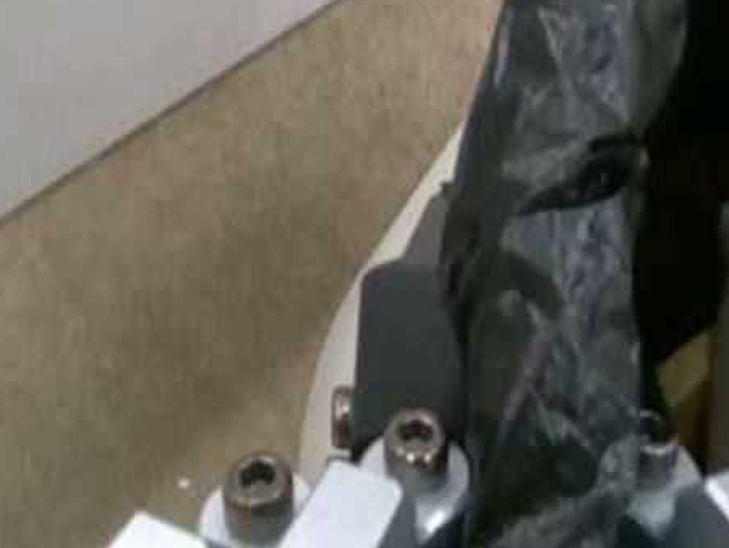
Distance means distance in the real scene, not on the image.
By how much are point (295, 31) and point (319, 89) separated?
0.103ft

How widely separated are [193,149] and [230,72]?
1.75 inches

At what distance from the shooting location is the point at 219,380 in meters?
0.413

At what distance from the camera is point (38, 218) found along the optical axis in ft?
1.313

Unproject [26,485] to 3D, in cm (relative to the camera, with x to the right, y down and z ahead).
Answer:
(-15.6, 7.3, 37.4)

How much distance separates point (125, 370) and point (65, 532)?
0.204 feet

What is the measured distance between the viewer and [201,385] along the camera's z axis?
0.409 m

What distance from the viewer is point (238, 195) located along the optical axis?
44.0 cm

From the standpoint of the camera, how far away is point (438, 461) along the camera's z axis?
0.319 feet

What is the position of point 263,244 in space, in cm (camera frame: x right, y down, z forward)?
(-5.5, -1.3, 43.7)

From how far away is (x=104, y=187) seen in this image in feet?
1.361

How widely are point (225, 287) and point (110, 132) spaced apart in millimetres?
84

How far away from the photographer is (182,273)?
418 mm

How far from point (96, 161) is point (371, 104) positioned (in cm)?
16.2

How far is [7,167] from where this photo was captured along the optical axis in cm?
37.8

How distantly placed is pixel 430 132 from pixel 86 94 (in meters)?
0.207

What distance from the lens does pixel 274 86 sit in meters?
0.465

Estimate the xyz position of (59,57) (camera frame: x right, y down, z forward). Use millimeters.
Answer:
(-137, -74, 362)
